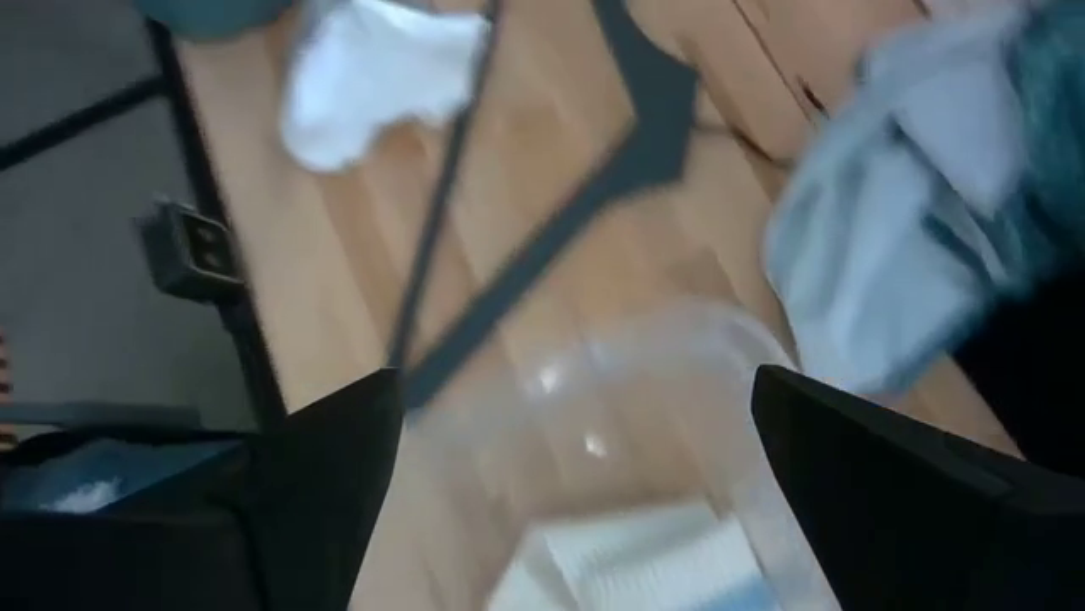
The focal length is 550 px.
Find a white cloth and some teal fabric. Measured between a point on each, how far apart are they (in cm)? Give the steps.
White cloth: at (385, 60), depth ≈ 33.9 cm
Teal fabric: at (209, 26), depth ≈ 38.6 cm
Difference across the image ≈ 14.6 cm
Depth difference = 38.6 - 33.9 = 4.7 cm
Straight-line distance = sqrt(difference across the image^2 + depth difference^2) = sqrt(14.6^2 + 4.7^2) = 15.3 cm
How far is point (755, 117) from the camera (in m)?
0.333
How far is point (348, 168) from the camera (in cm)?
36.3
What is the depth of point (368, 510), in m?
0.090
